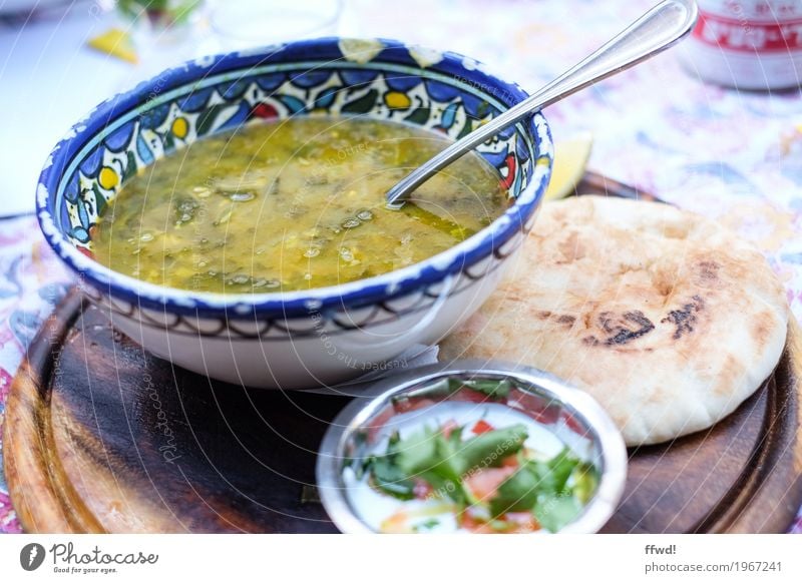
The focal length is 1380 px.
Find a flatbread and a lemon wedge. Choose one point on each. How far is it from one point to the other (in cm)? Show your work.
Flatbread: pixel (636, 314), depth: about 42.8 cm
Lemon wedge: pixel (568, 165), depth: about 51.5 cm
Offset across the image: about 5.5 cm
Depth offset = 51.5 - 42.8 = 8.7 cm
Straight-line distance = sqrt(offset across the image^2 + depth offset^2) = sqrt(5.5^2 + 8.7^2) = 10.3 cm
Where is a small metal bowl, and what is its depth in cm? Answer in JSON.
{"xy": [442, 388], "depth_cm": 41.1}
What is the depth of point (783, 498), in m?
0.382
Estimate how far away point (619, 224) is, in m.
0.468
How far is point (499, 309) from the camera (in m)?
0.436
